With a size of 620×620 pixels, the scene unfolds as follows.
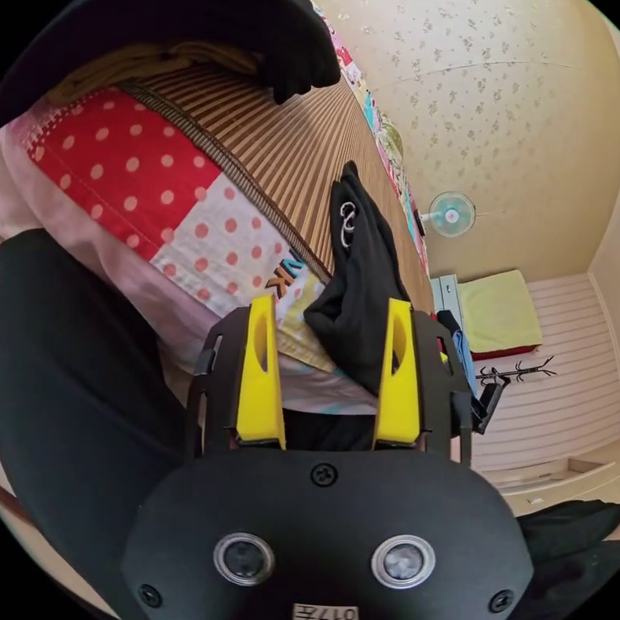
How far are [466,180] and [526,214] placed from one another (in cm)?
78.5

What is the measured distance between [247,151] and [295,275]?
0.381ft

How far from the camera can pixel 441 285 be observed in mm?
2266

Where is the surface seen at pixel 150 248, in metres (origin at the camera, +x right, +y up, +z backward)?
(-0.100, 0.037, -0.116)

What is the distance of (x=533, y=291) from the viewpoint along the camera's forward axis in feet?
6.22

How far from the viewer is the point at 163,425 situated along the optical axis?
0.480ft

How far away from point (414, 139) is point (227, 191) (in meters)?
1.80

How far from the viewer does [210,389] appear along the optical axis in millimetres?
77

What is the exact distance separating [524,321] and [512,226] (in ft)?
3.36

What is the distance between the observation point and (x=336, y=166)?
31.2 cm

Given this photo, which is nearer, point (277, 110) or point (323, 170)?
point (277, 110)

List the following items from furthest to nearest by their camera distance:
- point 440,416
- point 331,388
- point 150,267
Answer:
point 331,388 > point 150,267 > point 440,416

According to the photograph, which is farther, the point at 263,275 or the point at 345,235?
the point at 345,235

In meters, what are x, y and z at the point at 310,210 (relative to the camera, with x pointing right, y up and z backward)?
(-0.001, 0.105, -0.222)

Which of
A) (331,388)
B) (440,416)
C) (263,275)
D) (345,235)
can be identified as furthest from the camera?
(331,388)

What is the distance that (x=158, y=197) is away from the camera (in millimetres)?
105

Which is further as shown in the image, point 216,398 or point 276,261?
point 276,261

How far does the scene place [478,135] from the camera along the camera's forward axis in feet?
3.30

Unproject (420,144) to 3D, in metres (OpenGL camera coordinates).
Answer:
(0.796, 1.251, -1.247)

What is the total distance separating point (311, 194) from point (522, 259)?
9.539 ft

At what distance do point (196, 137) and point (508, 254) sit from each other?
2.86 meters

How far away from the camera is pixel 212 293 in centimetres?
15.6

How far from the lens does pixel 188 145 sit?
0.11m
